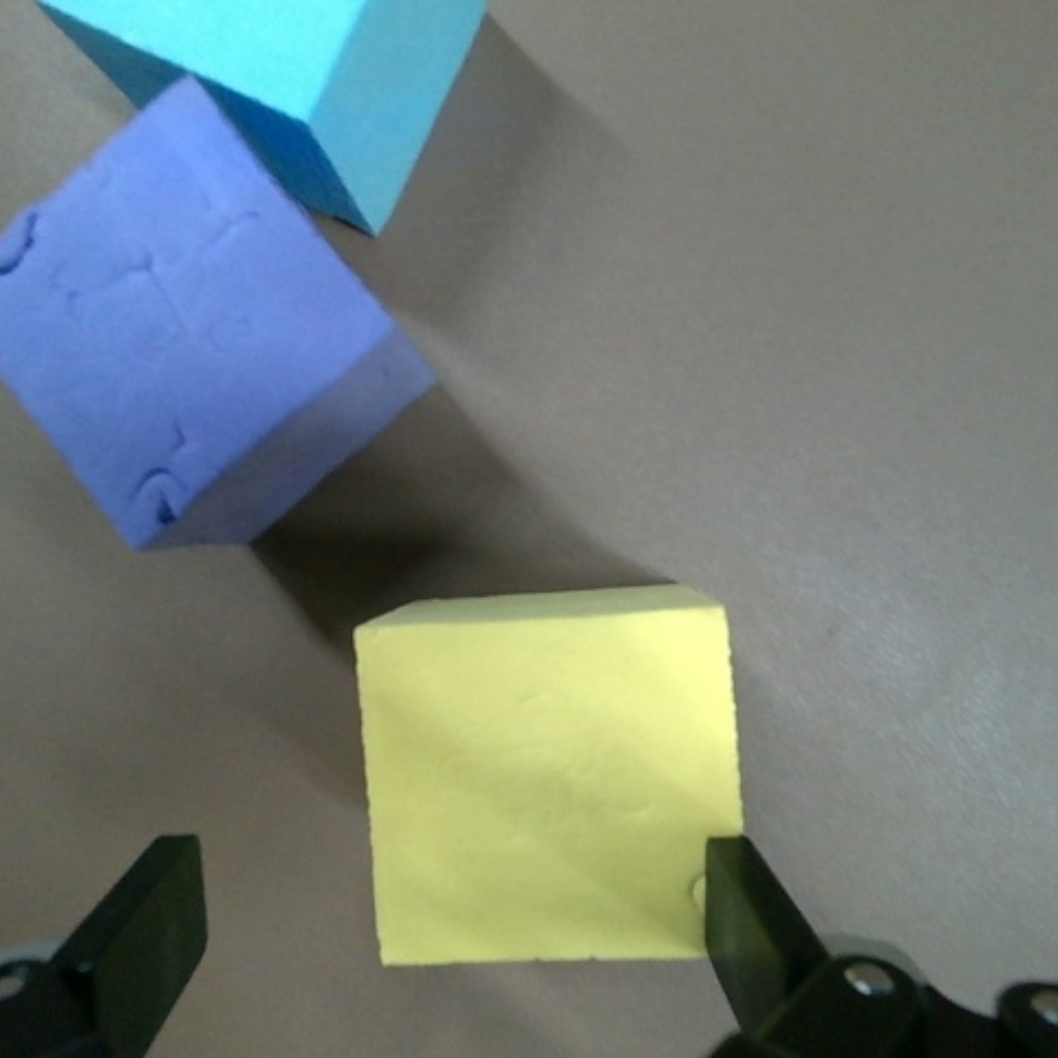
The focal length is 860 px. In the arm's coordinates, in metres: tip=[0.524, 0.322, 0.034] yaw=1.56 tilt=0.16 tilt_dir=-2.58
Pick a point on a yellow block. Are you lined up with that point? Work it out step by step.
Yellow block: at (547, 772)
Where the gripper would land: (456, 843)
Error right in the picture ≈ 0.019 m
Error up in the picture ≈ 0.019 m
Picture right, in the arm's axes = (cos(yaw), sin(yaw)) = (cos(1.56), sin(1.56)) = (0.011, 1.000)
Picture up, in the arm's axes = (-sin(yaw), cos(yaw)) = (-1.000, 0.011)
Move = error right × picture right + error up × picture up = 0.019 × (0.011, 1.000) + 0.019 × (-1.000, 0.011) = (-0.019, 0.019) m
Goal = tip + move = (0.524, 0.322) + (-0.019, 0.019) = (0.505, 0.341) m
Length of the move = √((-0.019)² + 0.019²) = 0.027 m
Lined up (within 0.02 m)? 0.027 ≥ 0.02, so no
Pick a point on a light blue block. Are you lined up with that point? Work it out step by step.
Light blue block: at (274, 80)
Where the gripper would land: (456, 843)
Error right in the picture ≈ -0.027 m
Error up in the picture ≈ 0.139 m
Picture right, in the arm's axes = (cos(yaw), sin(yaw)) = (cos(1.56), sin(1.56)) = (0.011, 1.000)
Picture up, in the arm's axes = (-sin(yaw), cos(yaw)) = (-1.000, 0.011)
Move = error right × picture right + error up × picture up = -0.027 × (0.011, 1.000) + 0.139 × (-1.000, 0.011) = (-0.139, -0.025) m
Goal = tip + move = (0.524, 0.322) + (-0.139, -0.025) = (0.385, 0.297) m
Length of the move = √((-0.139)² + (-0.025)²) = 0.141 m
Lined up (within 0.02 m)? 0.141 ≥ 0.02, so no
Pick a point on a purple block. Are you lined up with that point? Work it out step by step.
Purple block: at (164, 362)
Where the gripper would land: (456, 843)
Error right in the picture ≈ -0.047 m
Error up in the picture ≈ 0.089 m
Picture right, in the arm's axes = (cos(yaw), sin(yaw)) = (cos(1.56), sin(1.56)) = (0.011, 1.000)
Picture up, in the arm's axes = (-sin(yaw), cos(yaw)) = (-1.000, 0.011)
Move = error right × picture right + error up × picture up = -0.047 × (0.011, 1.000) + 0.089 × (-1.000, 0.011) = (-0.090, -0.046) m
Goal = tip + move = (0.524, 0.322) + (-0.090, -0.046) = (0.434, 0.276) m
Length of the move = √((-0.090)² + (-0.046)²) = 0.101 m
Lined up (within 0.02 m)? 0.101 ≥ 0.02, so no
